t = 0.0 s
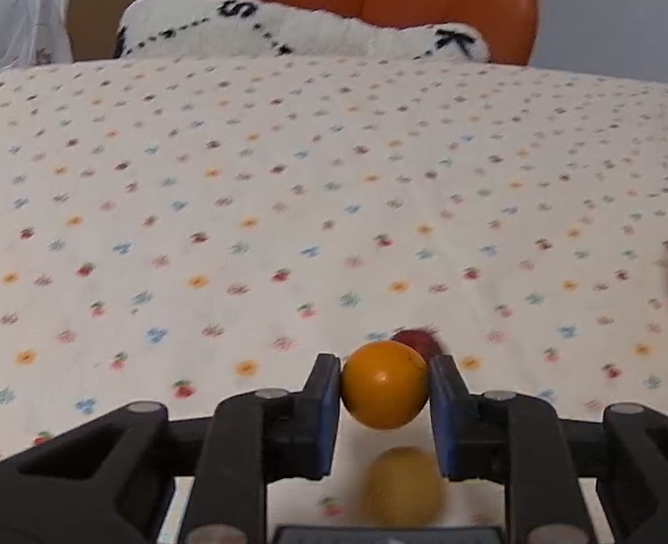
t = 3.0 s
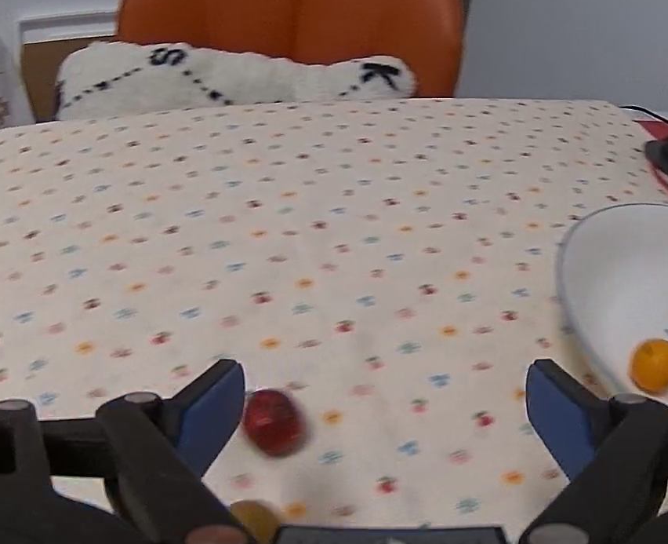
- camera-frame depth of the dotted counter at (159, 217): 33.9 centimetres.
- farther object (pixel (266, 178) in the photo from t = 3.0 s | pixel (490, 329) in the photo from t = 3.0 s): Pixel (266, 178) in the photo from t = 3.0 s.
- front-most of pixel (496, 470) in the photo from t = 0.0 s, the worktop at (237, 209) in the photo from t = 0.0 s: Pixel (496, 470) in the photo from t = 0.0 s.
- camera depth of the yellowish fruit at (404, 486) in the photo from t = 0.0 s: 17.2 centimetres.
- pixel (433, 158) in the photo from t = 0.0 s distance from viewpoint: 34.7 centimetres.
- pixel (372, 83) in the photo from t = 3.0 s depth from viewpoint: 66.6 centimetres.
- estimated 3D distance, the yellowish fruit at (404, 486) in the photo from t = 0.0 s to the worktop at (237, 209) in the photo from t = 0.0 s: 16.5 centimetres.
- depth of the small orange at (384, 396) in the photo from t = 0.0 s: 14.1 centimetres.
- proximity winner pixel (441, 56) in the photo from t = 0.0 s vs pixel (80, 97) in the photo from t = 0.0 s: Pixel (80, 97) in the photo from t = 0.0 s.
